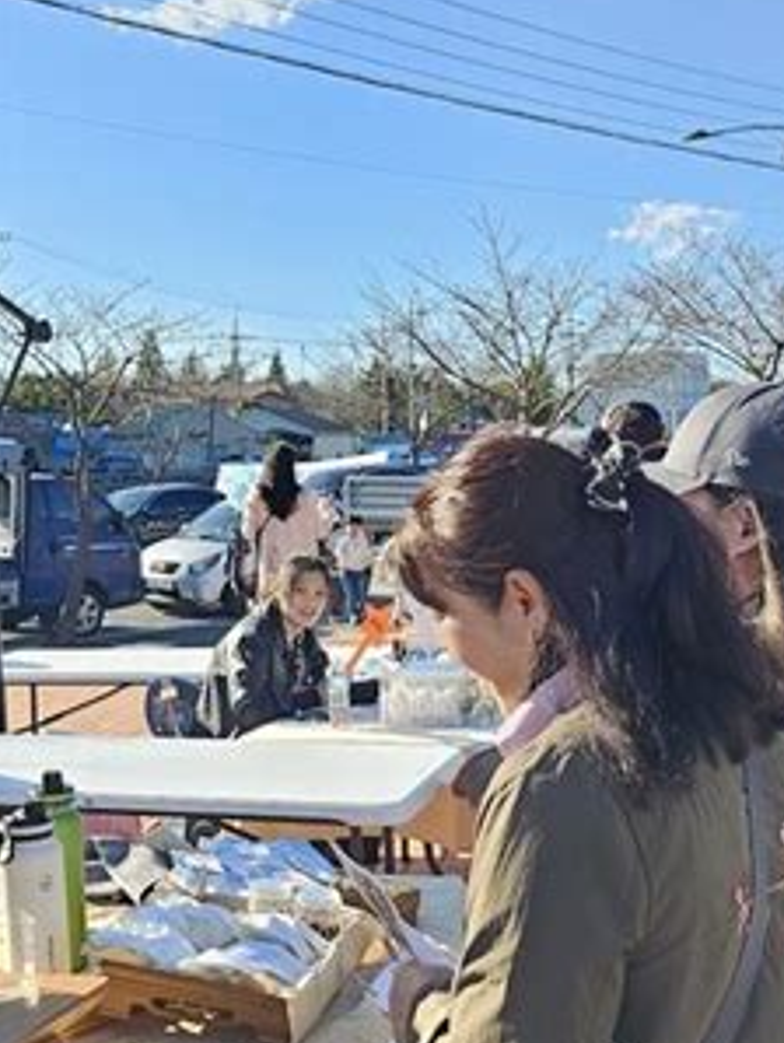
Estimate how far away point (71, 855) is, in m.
2.387
